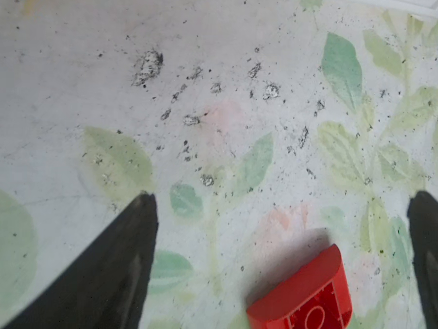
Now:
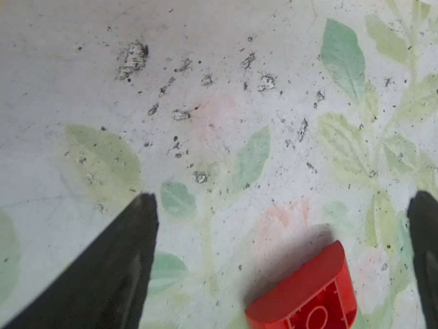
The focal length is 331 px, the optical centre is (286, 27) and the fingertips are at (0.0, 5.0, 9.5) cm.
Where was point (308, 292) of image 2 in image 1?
[306, 293]
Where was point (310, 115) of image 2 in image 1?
[310, 123]
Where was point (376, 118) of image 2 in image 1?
[372, 127]
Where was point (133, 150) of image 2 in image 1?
[146, 153]
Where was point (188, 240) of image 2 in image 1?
[194, 240]
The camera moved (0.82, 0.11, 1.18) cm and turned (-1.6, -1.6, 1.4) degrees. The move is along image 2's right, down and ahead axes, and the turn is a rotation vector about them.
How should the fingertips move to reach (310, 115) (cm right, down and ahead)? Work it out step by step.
Same point in image 1: (310, 123)
Lens distortion: small, but non-square pixels can throw off triangulation
Estimated depth: about 19.3 cm
Right of the camera: about 1.4 cm
Down from the camera: about 4.8 cm
Offset = (right, down, depth) - fingertips = (1.4, 4.8, 19.3) - (0.0, 5.0, 9.5) = (1.4, -0.2, 9.8) cm
If I closed now, would that point be between the fingertips? no
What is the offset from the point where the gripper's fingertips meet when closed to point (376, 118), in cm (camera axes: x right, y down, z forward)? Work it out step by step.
Same point in image 1: (372, 127)
Lens distortion: small
Corrected for the turn = (372, 127) rotated by (1.6, 1.6, -1.4) degrees = (384, 115)
Shift in x = 384 - 376 = 8 px, too small to triangulate
Estimated depth: about 21.6 cm
Right of the camera: about 5.9 cm
Down from the camera: about 5.5 cm
Offset = (right, down, depth) - fingertips = (5.9, 5.5, 21.6) - (0.0, 5.0, 9.5) = (5.9, 0.5, 12.1) cm
If I closed now, would that point be between the fingertips? no
